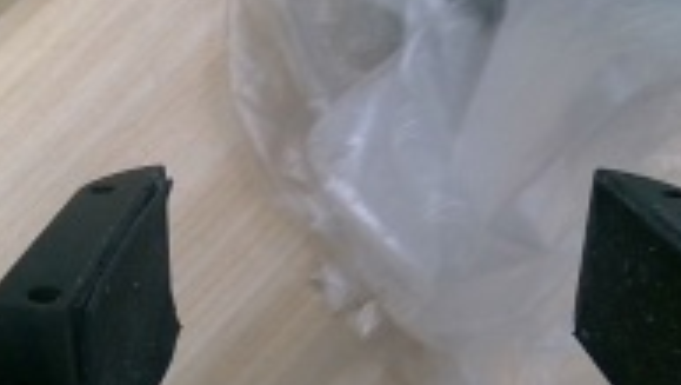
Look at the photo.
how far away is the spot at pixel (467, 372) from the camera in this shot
6.4 in
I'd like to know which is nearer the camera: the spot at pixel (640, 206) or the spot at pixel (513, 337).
the spot at pixel (640, 206)
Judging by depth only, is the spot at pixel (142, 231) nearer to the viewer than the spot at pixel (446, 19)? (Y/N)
Y
